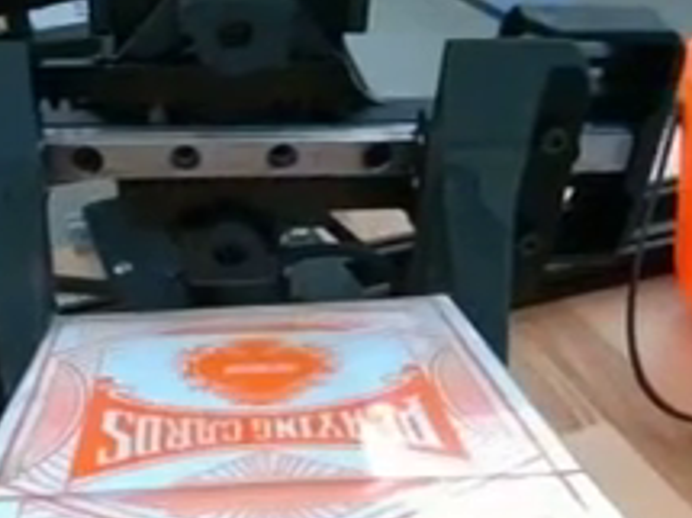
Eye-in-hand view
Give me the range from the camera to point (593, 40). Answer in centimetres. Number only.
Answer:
21.4
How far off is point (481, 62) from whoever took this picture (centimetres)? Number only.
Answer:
20.1
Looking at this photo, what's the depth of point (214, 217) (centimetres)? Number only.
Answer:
23.0
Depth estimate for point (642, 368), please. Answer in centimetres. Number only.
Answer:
49.4
